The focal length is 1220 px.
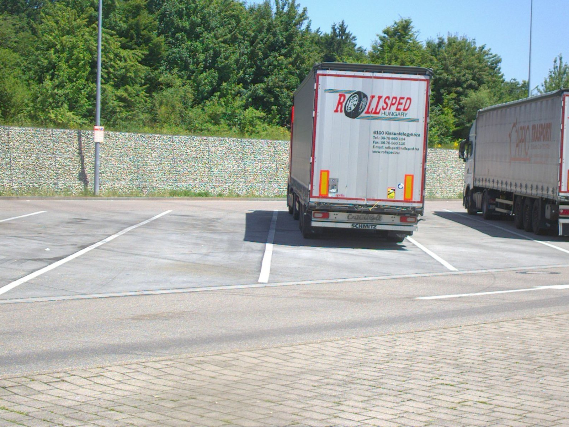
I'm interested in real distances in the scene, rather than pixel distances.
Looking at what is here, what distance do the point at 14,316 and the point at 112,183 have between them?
3554cm

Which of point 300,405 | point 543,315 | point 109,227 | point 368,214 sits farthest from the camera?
point 109,227

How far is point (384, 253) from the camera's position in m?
25.8

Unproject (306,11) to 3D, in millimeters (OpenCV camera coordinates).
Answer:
(1124, -10124, 61626)

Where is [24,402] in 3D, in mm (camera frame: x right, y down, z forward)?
(-1616, 1170, 7587)

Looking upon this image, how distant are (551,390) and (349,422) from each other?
6.76 ft

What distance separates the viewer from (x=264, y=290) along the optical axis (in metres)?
17.7

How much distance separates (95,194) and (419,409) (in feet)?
131

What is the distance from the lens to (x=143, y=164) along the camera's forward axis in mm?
50227

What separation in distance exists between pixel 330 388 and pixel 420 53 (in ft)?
204

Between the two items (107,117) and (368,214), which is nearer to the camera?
(368,214)

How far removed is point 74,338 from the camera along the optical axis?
1164 centimetres

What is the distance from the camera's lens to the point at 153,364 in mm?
9023

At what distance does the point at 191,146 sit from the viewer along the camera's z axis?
171ft

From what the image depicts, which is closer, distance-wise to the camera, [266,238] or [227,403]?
[227,403]

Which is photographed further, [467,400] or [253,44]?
[253,44]

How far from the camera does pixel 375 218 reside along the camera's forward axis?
26922 millimetres

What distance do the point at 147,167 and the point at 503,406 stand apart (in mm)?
43032

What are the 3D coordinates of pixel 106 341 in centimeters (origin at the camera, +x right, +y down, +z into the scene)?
(-167, 119, 1142)

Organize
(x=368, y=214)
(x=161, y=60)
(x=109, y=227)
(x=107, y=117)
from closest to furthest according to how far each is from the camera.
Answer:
(x=368, y=214)
(x=109, y=227)
(x=107, y=117)
(x=161, y=60)

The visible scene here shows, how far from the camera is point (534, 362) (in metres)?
9.85

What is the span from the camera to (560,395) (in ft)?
28.1

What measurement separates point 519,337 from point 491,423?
3.97 metres
